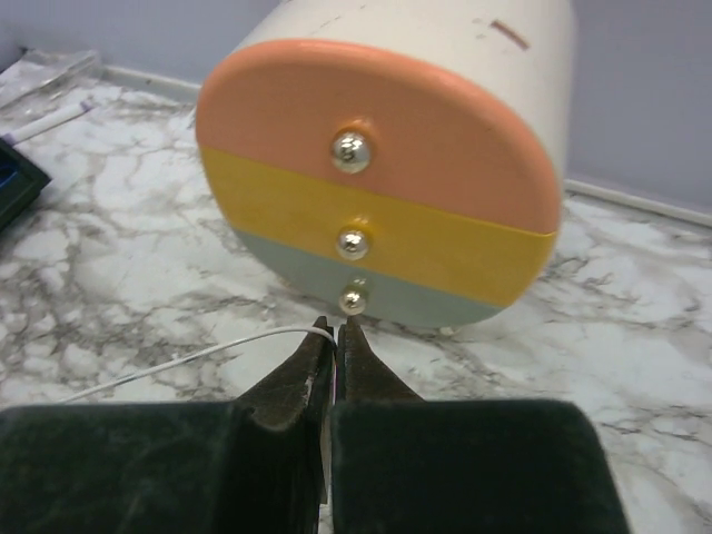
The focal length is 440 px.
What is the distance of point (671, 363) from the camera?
37.6 cm

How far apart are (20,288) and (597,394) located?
1.769ft

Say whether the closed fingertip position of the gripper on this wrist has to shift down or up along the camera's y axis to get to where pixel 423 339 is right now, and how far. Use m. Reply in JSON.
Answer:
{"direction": "down", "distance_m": 0.042}

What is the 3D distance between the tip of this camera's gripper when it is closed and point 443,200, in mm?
114

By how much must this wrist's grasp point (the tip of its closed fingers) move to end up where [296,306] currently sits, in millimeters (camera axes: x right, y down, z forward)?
(-53, 14, 258)

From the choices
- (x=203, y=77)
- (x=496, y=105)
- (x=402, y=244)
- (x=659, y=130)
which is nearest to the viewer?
(x=496, y=105)

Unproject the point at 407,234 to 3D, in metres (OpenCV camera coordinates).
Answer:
(0.029, -0.022, 0.265)

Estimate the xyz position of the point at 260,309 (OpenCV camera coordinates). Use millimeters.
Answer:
(-92, 37, 405)

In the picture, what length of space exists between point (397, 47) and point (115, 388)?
348mm

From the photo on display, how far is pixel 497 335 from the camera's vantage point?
1.281ft

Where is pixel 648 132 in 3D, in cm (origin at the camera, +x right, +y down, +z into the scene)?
(28.4, -13.5, 42.5)

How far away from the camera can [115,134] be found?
1.752 ft

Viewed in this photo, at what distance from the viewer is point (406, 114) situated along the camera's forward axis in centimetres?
19.9

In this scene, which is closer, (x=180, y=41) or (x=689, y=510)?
(x=689, y=510)

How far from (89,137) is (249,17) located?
0.247 meters

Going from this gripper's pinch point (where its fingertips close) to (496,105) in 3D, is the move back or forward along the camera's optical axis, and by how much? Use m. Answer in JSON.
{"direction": "forward", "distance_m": 0.038}

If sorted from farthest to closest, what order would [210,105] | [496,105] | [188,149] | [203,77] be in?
[203,77], [188,149], [210,105], [496,105]

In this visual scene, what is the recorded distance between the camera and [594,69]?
39.4cm

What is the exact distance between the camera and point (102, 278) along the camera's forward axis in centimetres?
42.4

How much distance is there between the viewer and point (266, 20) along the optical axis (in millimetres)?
230

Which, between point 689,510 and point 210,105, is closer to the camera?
point 210,105

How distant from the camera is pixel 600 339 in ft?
1.271

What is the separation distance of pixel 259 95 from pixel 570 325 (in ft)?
1.084

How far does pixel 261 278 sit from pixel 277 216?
0.138 meters

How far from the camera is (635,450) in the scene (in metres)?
0.338

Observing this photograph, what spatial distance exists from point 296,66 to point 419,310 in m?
0.201
